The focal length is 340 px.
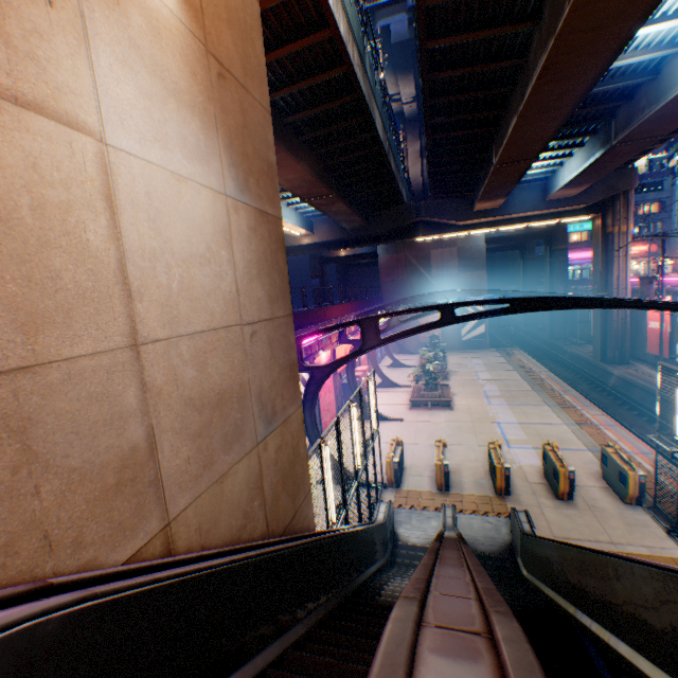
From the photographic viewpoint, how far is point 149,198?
283 cm

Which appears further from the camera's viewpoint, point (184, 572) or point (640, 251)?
point (640, 251)

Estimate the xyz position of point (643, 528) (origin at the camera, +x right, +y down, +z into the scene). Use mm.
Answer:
(9188, 5705, 10227)

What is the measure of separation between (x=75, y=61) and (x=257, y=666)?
4.97 metres

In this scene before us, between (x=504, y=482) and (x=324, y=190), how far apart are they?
17127 mm

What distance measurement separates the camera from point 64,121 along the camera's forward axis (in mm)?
2193

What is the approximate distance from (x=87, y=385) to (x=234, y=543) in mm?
2475

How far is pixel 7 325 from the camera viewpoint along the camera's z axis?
1853 millimetres

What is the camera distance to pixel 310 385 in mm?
13773

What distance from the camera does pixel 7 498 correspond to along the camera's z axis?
1.81 m

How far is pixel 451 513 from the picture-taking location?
9.90 metres

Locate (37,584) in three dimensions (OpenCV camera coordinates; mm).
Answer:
(-1576, 1282, 1772)

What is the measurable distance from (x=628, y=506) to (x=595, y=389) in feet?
59.9

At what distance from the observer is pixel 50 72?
83.7 inches

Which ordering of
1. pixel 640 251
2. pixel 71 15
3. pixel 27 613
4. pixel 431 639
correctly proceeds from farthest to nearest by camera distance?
pixel 640 251
pixel 71 15
pixel 27 613
pixel 431 639

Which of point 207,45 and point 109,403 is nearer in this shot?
point 109,403

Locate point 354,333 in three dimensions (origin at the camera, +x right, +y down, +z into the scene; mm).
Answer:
(1235, -468, 27250)

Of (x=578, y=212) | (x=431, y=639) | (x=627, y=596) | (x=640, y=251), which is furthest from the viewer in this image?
(x=640, y=251)

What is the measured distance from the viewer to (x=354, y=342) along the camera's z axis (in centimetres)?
2039

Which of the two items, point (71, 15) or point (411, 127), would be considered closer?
point (71, 15)

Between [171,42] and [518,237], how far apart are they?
4641cm

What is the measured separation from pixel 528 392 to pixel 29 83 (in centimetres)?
2642

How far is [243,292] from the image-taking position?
13.5ft
